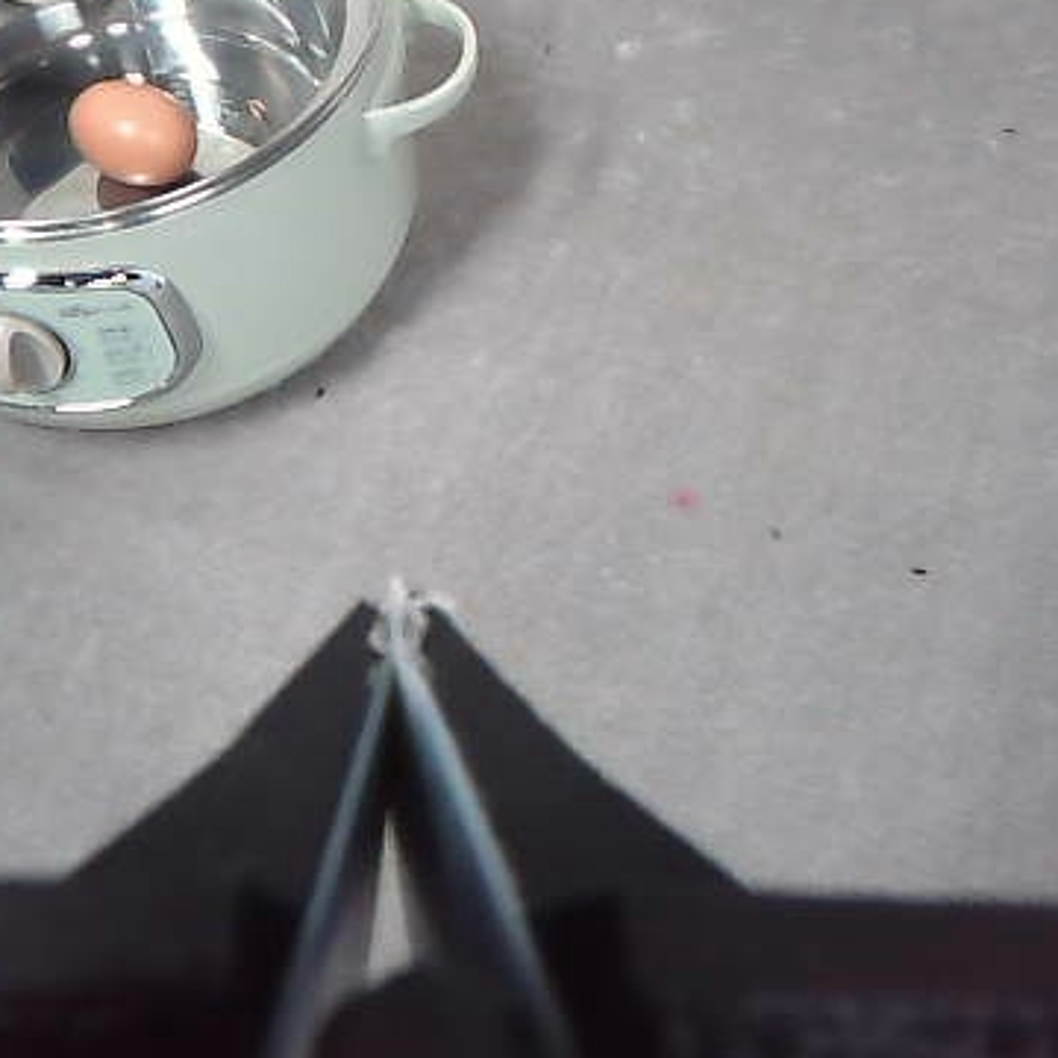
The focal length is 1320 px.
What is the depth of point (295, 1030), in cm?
8.0
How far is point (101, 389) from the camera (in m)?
0.493
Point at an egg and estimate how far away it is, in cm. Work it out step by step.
Location: (133, 127)
Opposite edges: (72, 133), (195, 133)
Apparent span = 195 − 72 = 123 px
Physical span ≈ 4.8 cm
Depth = focal length × physical span ÷ apparent span = 1320 × 4.8 ÷ 123 = 51.5 cm
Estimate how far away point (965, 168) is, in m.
0.602
